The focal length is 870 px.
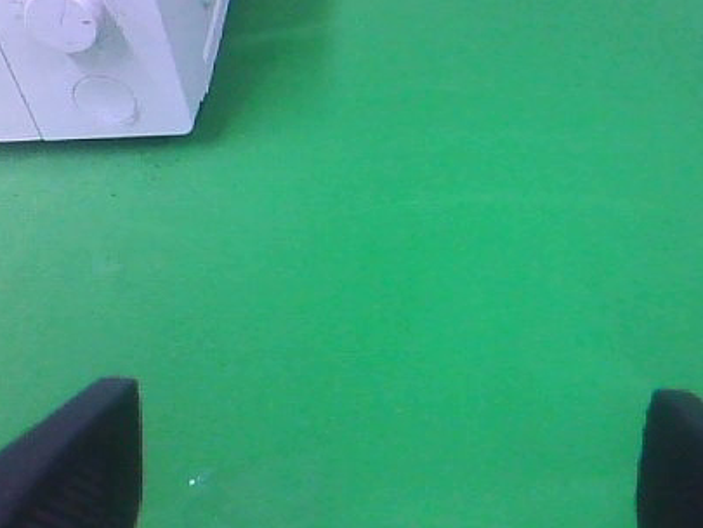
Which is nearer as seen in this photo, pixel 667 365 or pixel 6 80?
pixel 667 365

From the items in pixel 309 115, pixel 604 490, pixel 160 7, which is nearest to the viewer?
pixel 604 490

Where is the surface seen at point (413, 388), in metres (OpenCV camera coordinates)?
(0.030, 0.060, 0.421)

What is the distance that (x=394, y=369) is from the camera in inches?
16.88

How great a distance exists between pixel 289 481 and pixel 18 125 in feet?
0.910

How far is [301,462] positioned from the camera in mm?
402

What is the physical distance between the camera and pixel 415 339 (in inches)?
17.27

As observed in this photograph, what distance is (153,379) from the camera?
1.434 ft

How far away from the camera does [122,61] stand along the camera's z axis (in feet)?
1.593

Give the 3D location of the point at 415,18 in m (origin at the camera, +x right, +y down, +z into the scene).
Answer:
(0.046, -0.176, 0.611)

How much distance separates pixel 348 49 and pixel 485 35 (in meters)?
0.096

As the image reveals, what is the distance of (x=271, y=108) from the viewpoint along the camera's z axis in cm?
55.9

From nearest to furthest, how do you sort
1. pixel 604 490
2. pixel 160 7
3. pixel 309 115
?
1. pixel 604 490
2. pixel 160 7
3. pixel 309 115

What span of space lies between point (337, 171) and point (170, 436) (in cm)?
18.6

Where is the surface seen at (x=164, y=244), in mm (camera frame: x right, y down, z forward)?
(-105, -11, 493)

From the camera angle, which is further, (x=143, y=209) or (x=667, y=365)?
(x=143, y=209)

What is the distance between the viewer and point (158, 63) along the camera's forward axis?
19.17 inches

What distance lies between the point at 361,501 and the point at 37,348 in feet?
0.614

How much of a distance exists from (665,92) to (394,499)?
1.047 feet

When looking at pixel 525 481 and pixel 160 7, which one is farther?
pixel 160 7

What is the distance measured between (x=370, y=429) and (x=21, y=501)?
1.091ft

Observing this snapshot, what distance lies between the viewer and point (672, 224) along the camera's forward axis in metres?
0.473

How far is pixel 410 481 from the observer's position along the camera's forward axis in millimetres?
392
